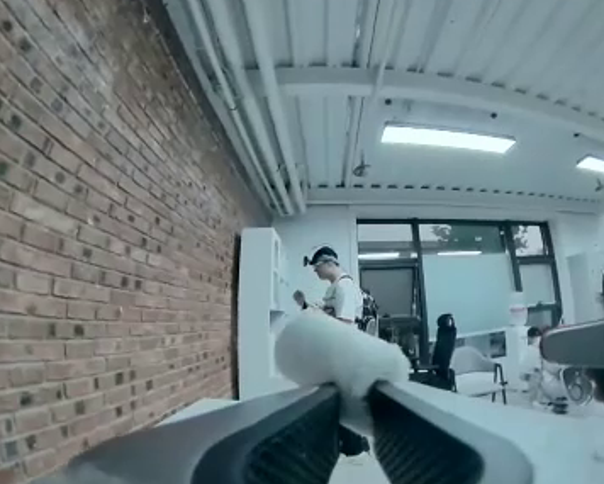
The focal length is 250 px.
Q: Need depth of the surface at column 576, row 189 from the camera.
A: 252.9 centimetres.
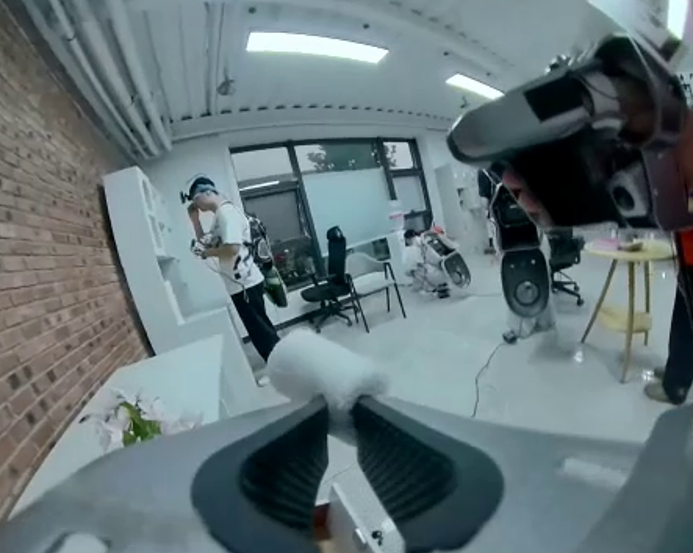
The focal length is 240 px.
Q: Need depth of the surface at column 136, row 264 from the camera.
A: 121.2 centimetres.
